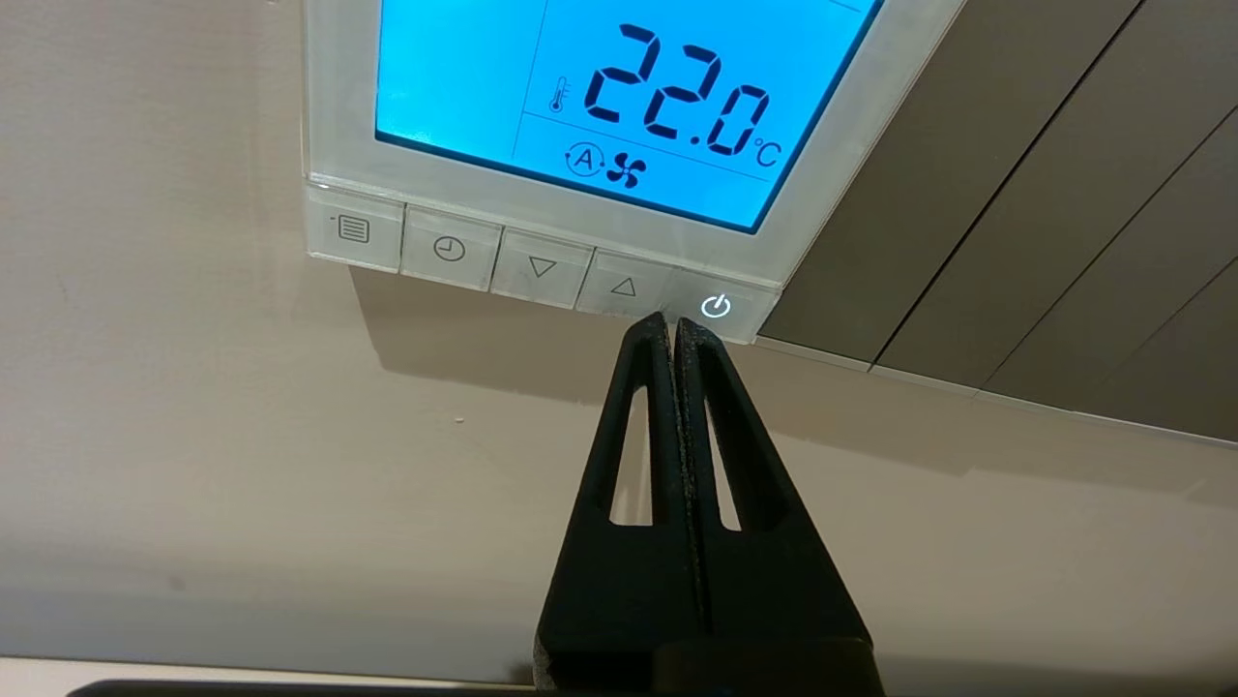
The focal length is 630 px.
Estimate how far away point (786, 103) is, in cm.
9.6
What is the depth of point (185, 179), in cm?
11.6
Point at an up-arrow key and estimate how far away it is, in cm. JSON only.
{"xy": [623, 287], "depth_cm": 11.8}
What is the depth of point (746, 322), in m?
0.125
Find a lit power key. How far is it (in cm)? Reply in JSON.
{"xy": [715, 306], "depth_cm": 12.2}
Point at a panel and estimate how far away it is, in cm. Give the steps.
Location: (338, 116)
Opposite edges: (305, 171), (854, 171)
Size in the image = 854 − 305 = 549 px
True size ≈ 8.9 cm
Distance = focal length × true size ÷ size in the image = 630 × 8.9 ÷ 549 = 10.2 cm
